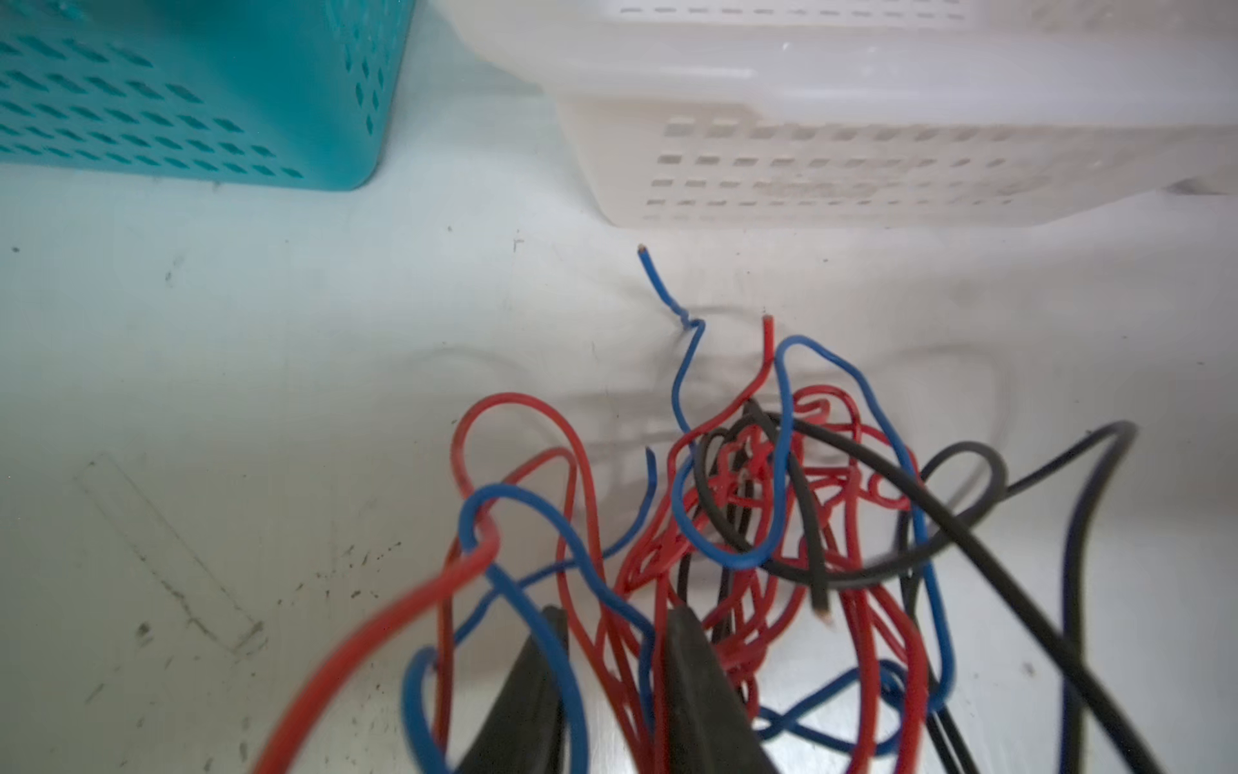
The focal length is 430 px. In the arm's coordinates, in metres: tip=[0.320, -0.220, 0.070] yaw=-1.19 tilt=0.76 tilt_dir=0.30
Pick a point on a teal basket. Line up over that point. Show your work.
Teal basket: pixel (213, 89)
Spot straight below the gripper: (601, 596)
Gap right in the image ≈ -0.108 m
Gap up in the image ≈ 0.127 m
Image right, in the arm's axes = (cos(yaw), sin(yaw)) = (cos(-1.19), sin(-1.19)) = (0.372, -0.928)
Image up, in the arm's axes = (-sin(yaw), cos(yaw)) = (0.928, 0.372)
Move = gap right × image right + gap up × image up = -0.108 × (0.372, -0.928) + 0.127 × (0.928, 0.372) = (0.078, 0.147) m
Goal = tip + move = (0.320, -0.220) + (0.078, 0.147) = (0.398, -0.073) m
Distance to move = √(0.078² + 0.147²) = 0.166 m
Lined up before the move (within 0.02 m)? 0.166 ≥ 0.02, so no
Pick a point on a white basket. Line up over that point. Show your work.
White basket: pixel (1090, 124)
Spot straight below the gripper: (601, 596)
Gap right in the image ≈ 0.083 m
Gap up in the image ≈ 0.085 m
Image right, in the arm's axes = (cos(yaw), sin(yaw)) = (cos(-1.19), sin(-1.19)) = (0.372, -0.928)
Image up, in the arm's axes = (-sin(yaw), cos(yaw)) = (0.928, 0.372)
Move = gap right × image right + gap up × image up = 0.083 × (0.372, -0.928) + 0.085 × (0.928, 0.372) = (0.110, -0.045) m
Goal = tip + move = (0.320, -0.220) + (0.110, -0.045) = (0.430, -0.265) m
Distance to move = √(0.110² + (-0.045)²) = 0.119 m
Lined up before the move (within 0.02 m)? 0.119 ≥ 0.02, so no
